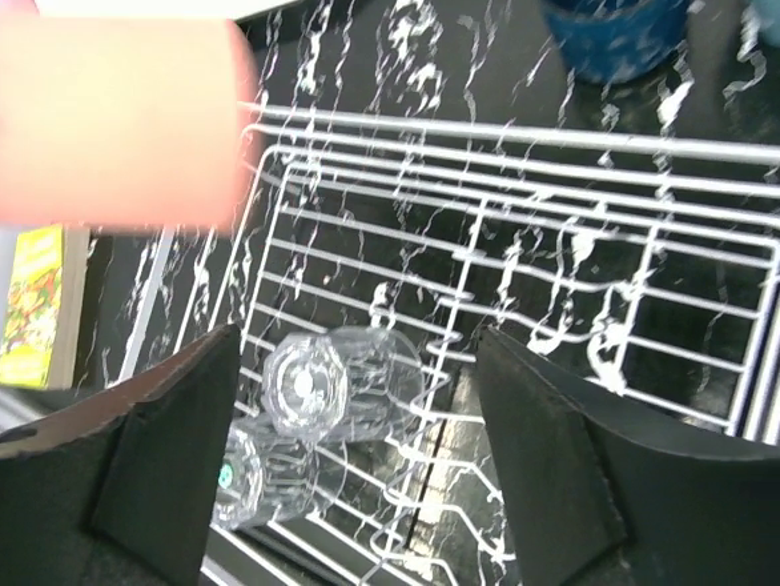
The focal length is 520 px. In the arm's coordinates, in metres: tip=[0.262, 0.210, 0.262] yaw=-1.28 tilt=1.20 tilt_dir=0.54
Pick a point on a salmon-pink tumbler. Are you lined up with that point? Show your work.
Salmon-pink tumbler: at (107, 123)
Going straight down, the gripper lands at: (548, 378)
Gap right in the picture ≈ -0.064 m
Gap up in the picture ≈ 0.068 m
Picture right, in the arm's axes = (cos(yaw), sin(yaw)) = (cos(-1.28), sin(-1.28)) = (0.287, -0.958)
Picture up, in the arm's axes = (-sin(yaw), cos(yaw)) = (0.958, 0.287)
Move = gap right × picture right + gap up × picture up = -0.064 × (0.287, -0.958) + 0.068 × (0.958, 0.287) = (0.047, 0.081) m
Target = tip + move = (0.262, 0.210) + (0.047, 0.081) = (0.309, 0.291) m
Length of the move = √(0.047² + 0.081²) = 0.094 m
Lined up (within 0.02 m)? 0.094 ≥ 0.02, so no
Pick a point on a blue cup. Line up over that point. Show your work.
Blue cup: at (634, 7)
Going straight down, the gripper lands at: (548, 378)
Gap right in the picture ≈ 0.084 m
Gap up in the picture ≈ 0.195 m
Picture right, in the arm's axes = (cos(yaw), sin(yaw)) = (cos(-1.28), sin(-1.28)) = (0.287, -0.958)
Picture up, in the arm's axes = (-sin(yaw), cos(yaw)) = (0.958, 0.287)
Move = gap right × picture right + gap up × picture up = 0.084 × (0.287, -0.958) + 0.195 × (0.958, 0.287) = (0.211, -0.025) m
Target = tip + move = (0.262, 0.210) + (0.211, -0.025) = (0.473, 0.185) m
Length of the move = √(0.211² + (-0.025)²) = 0.212 m
Lined up before moving (within 0.02 m)? 0.212 ≥ 0.02, so no
